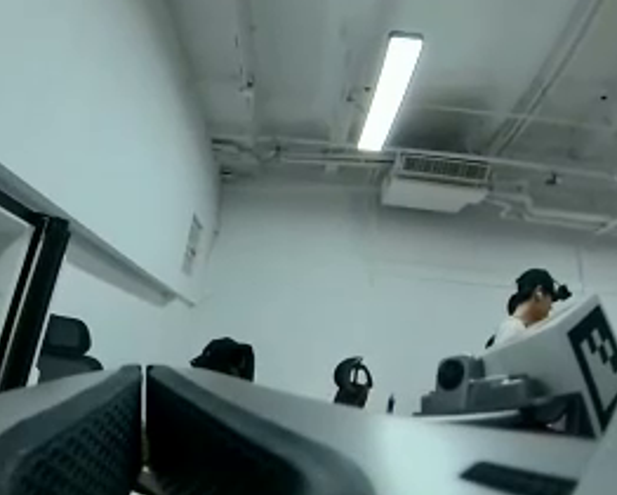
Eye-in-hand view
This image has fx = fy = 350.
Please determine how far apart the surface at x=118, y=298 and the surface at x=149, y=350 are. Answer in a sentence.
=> The estimated distance from the surface at x=149, y=350 to the surface at x=118, y=298 is 0.92 m.
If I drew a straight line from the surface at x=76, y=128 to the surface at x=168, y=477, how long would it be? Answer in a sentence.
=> In the real scene, the surface at x=76, y=128 and the surface at x=168, y=477 are separated by 1.53 m, point to point.
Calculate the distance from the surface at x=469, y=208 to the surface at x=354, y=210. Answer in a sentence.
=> A straight line from the surface at x=469, y=208 to the surface at x=354, y=210 would be 1.48 m long.
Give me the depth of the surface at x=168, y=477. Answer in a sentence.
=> The depth of the surface at x=168, y=477 is 0.10 m.
